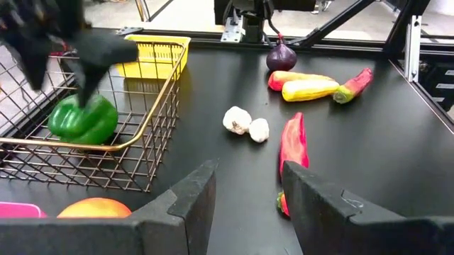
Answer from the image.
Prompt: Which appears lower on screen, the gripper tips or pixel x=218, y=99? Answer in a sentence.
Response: The gripper tips are lower in the photo.

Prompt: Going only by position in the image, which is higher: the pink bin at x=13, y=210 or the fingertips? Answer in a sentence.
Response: The fingertips are higher in the image.

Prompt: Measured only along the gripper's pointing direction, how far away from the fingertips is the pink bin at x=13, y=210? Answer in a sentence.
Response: Moving straight along its axis, the tool tip reaches the level of the pink bin after 0.086 m.

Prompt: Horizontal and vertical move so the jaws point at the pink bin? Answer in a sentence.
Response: Aiming the tool tip at the pink bin without moving forward requires 0.222 m to the left and 0.095 m down.

